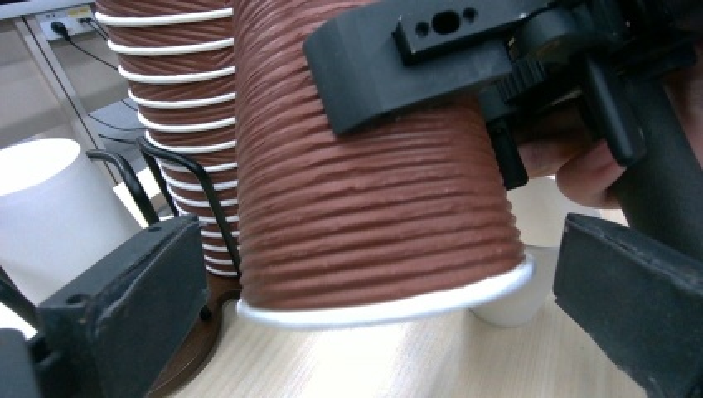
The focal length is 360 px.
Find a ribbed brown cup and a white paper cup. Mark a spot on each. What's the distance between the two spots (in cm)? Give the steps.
Ribbed brown cup: pixel (377, 219), depth: about 6.7 cm
White paper cup: pixel (543, 206), depth: about 25.1 cm
Difference across the image: about 12.9 cm
Depth difference = 25.1 - 6.7 = 18.4 cm
Straight-line distance = sqrt(difference across the image^2 + depth difference^2) = sqrt(12.9^2 + 18.4^2) = 22.5 cm
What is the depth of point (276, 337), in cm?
25.5
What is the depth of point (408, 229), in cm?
6.7
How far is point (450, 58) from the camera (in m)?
0.06
